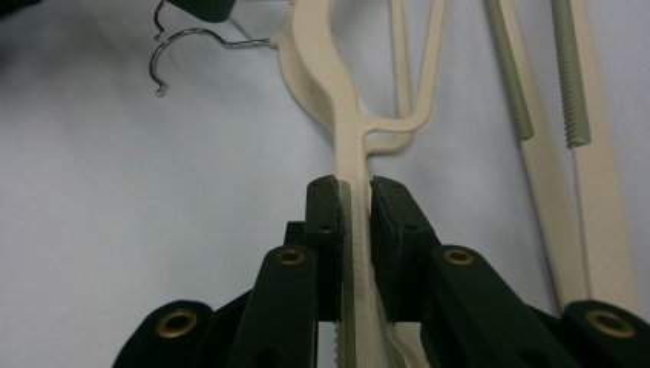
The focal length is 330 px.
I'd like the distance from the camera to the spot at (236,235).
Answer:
15.0 cm
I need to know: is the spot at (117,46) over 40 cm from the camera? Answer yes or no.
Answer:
no
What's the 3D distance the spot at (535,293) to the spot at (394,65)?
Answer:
12.3 cm
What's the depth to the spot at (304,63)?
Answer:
12.9 cm
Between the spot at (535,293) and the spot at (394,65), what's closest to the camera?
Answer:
the spot at (535,293)
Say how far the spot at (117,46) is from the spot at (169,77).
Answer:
5.5 cm
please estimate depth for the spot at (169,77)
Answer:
19.8 cm
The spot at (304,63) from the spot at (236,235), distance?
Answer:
7.9 cm
